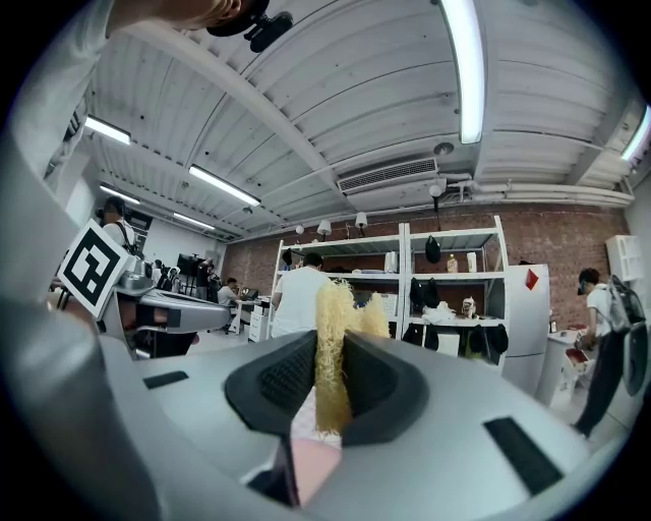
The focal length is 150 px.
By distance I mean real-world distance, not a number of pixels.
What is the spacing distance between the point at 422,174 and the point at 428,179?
0.114m

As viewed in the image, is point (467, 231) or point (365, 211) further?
point (365, 211)

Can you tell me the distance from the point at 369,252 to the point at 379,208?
73.5 cm

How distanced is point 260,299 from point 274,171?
2.493m

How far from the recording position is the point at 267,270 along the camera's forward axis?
3582 mm

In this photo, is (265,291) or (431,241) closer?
(431,241)

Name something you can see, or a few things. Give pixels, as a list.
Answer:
- sponge [331, 346]

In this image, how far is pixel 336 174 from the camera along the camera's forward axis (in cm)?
210.0

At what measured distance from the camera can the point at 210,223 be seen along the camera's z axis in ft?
12.177

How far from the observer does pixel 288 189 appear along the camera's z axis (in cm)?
255.9

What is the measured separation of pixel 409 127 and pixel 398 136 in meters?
0.165

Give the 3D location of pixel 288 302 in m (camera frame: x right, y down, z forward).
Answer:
(-0.363, 0.400, 1.200)

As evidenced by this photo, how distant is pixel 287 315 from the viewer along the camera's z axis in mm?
1154

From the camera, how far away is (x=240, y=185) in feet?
7.998

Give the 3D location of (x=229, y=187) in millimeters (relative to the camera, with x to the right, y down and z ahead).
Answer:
(-1503, -975, 1871)

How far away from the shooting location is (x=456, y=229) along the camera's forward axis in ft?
5.733

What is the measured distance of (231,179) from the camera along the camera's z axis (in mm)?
2263

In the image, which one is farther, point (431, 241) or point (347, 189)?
point (347, 189)
